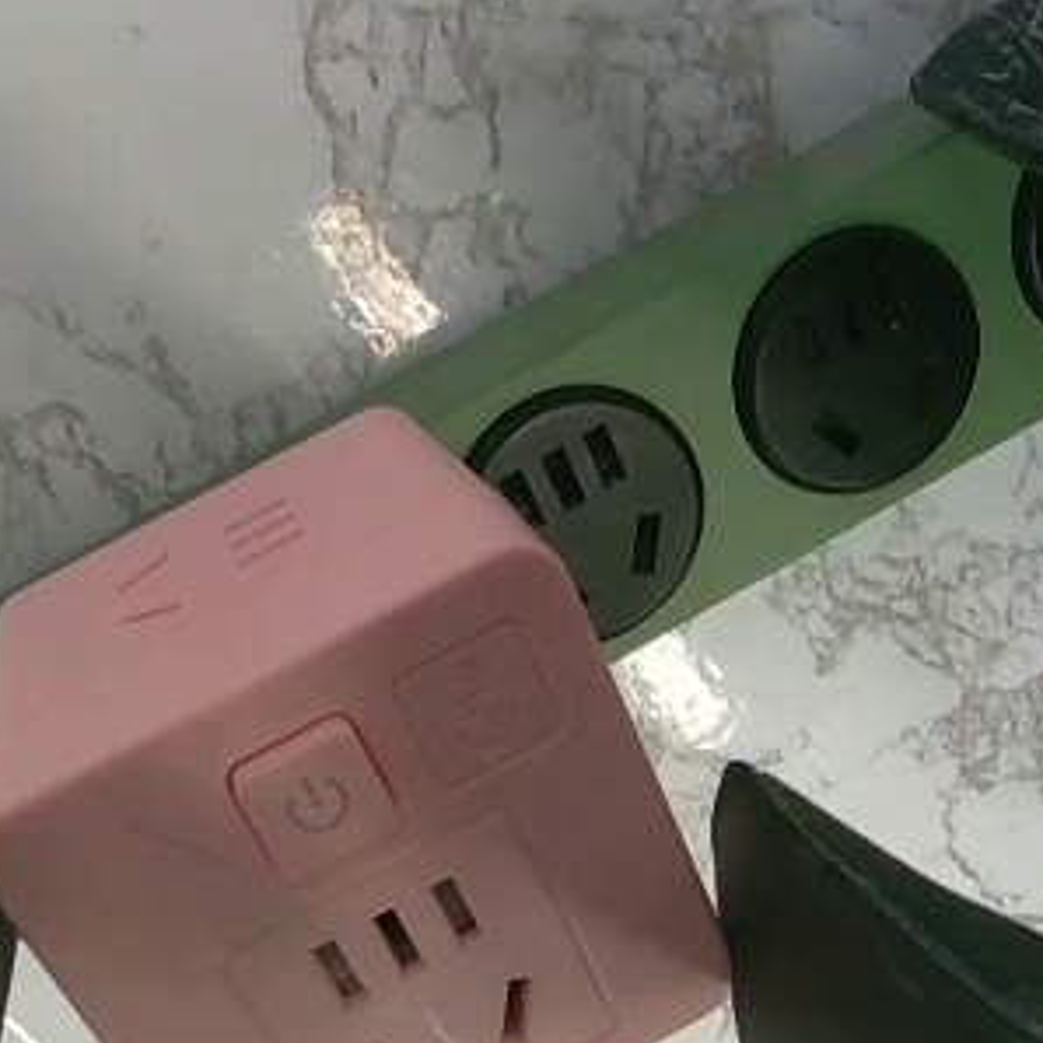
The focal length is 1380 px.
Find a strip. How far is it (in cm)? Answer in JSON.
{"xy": [890, 323], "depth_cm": 19.0}
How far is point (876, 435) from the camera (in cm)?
19.4
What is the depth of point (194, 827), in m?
0.125
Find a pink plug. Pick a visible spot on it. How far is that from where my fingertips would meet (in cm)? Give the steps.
Where the fingertips would meet: at (368, 814), depth ≈ 14.9 cm
Pink plug: at (348, 813), depth ≈ 12.7 cm
Forward = object depth − fingertip depth = 12.7 − 14.9 = -2.2 cm
Right of the fingertips ≈ -0.2 cm
Down from the fingertips ≈ -0.3 cm
Distance = √(forward² + right² + down²) = √((-2.2)² + (-0.2)² + (-0.3)²) = 2.2 cm
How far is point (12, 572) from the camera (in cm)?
20.5
